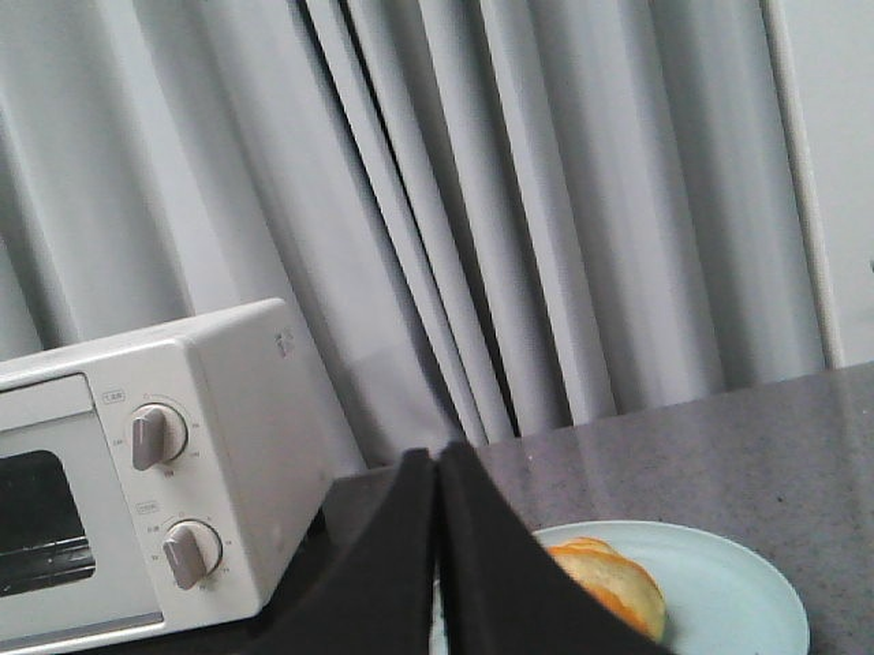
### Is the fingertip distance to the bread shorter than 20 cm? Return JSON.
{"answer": false}

